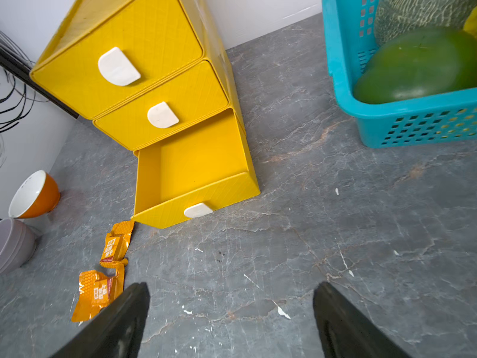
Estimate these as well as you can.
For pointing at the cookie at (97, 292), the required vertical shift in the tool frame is down.
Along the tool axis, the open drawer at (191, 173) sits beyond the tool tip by 266 millimeters.
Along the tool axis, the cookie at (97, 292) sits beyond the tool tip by 142 millimeters.
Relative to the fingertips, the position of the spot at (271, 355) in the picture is lower.
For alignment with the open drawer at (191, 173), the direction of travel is left.
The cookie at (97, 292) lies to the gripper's left.
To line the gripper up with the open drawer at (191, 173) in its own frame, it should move 73 millimeters to the left and 67 millimeters down.
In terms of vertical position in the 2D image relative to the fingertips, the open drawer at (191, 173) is further up.
